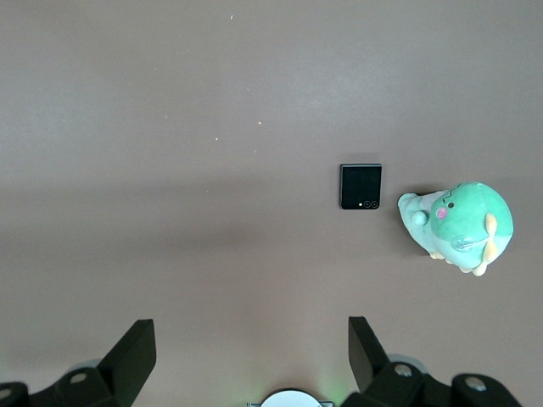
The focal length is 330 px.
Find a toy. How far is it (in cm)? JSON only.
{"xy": [462, 224], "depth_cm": 44.6}
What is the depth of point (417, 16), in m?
0.537
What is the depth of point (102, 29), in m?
0.556
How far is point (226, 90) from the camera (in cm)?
57.3
